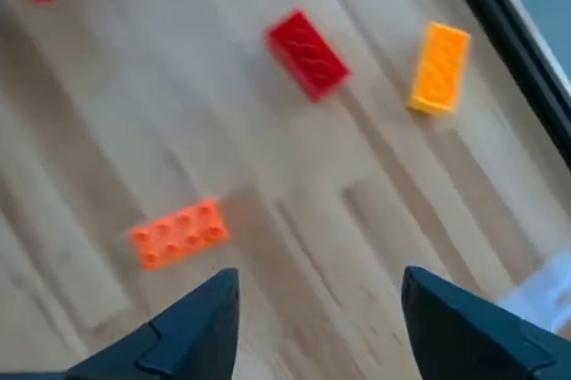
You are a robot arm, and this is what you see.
<question>If the box drawn around the orange block at pixel (x=191, y=230) is expanded until it covers the yellow-orange block at pixel (x=442, y=61) too, which vertical edge of the box stays where it was, the right or left one? Answer in JSON.</question>
<answer>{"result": "left"}</answer>
<question>Putting the red block at pixel (x=299, y=47) into the spot the yellow-orange block at pixel (x=442, y=61) currently occupies means moving it which way in the image, right or left? Answer in JSON.</question>
<answer>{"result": "right"}</answer>
<question>A mislabeled point sits on the red block at pixel (x=299, y=47) although it was supposed to mark the orange block at pixel (x=191, y=230). Is the mistake an offset to the left or right? Answer in JSON.</question>
<answer>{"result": "right"}</answer>
